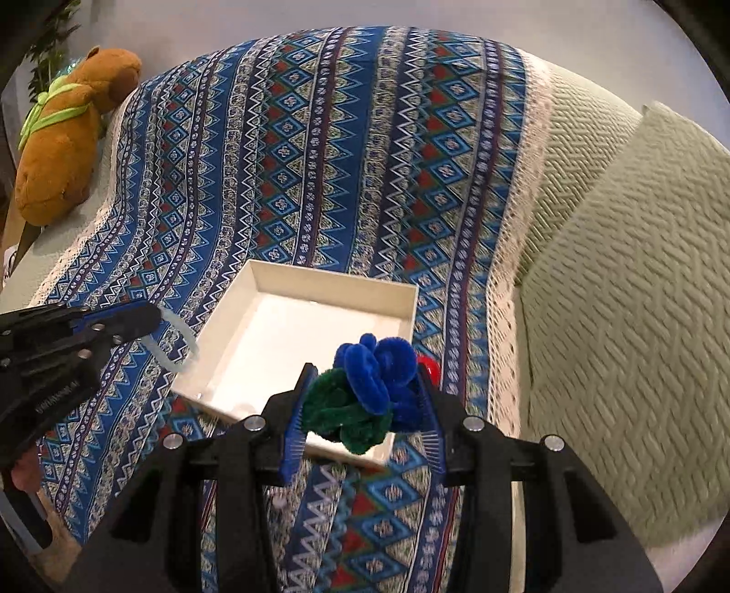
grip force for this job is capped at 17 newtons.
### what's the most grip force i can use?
17 newtons

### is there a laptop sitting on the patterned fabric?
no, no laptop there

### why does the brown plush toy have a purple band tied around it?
the band on the brown plush toy is actually light green, not purple.

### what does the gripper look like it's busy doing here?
moving a fuzzy item at the box

### What's the 3D distance the point at (509, 390) to the box @ (329, 285)? Reply in plain English.
The 3D distance between the point at (509, 390) and the box @ (329, 285) comes to 22.8 cm.

